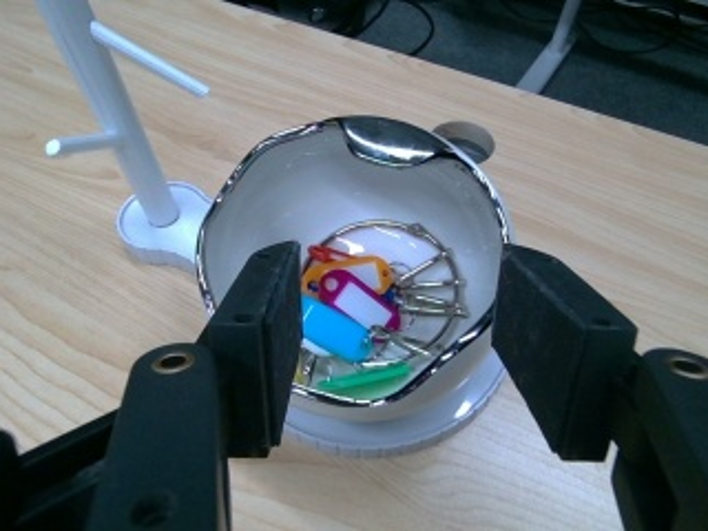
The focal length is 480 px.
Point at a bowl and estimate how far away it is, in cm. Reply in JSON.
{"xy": [355, 184], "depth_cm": 26.3}
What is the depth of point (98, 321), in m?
0.281
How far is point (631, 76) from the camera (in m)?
1.482
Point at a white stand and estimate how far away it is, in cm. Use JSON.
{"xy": [162, 211], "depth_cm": 29.5}
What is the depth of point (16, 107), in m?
0.396
